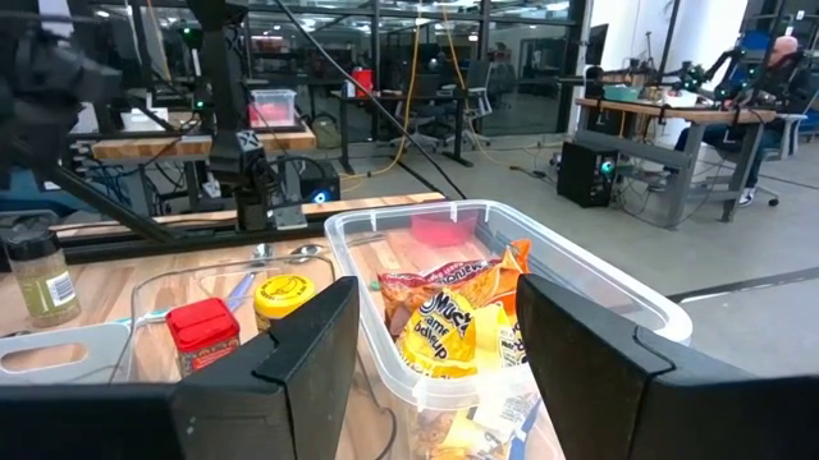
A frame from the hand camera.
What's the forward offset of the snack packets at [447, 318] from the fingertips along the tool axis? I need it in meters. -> 0.140
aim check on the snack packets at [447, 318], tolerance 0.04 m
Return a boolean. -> False
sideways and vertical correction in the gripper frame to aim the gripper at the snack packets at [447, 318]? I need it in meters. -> right 0.015 / down 0.095
